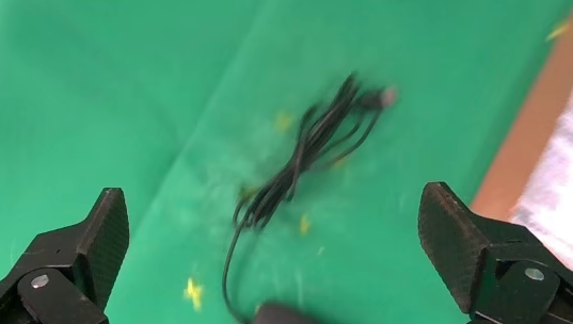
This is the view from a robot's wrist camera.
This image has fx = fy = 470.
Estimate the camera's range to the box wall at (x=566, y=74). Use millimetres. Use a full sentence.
The camera sees the box wall at (x=566, y=74) at a depth of 423 millimetres.
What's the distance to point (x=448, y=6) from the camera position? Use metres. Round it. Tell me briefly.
Point (x=448, y=6) lies at roughly 0.40 metres from the camera.
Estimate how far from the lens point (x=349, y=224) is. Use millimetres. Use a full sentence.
Seen from the camera, point (x=349, y=224) lies at a depth of 387 millimetres.
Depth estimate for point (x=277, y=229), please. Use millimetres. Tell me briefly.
Point (x=277, y=229) lies at roughly 368 millimetres from the camera.
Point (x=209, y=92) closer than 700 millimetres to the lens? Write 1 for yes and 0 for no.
1
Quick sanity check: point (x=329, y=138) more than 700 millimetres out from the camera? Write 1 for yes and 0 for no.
0
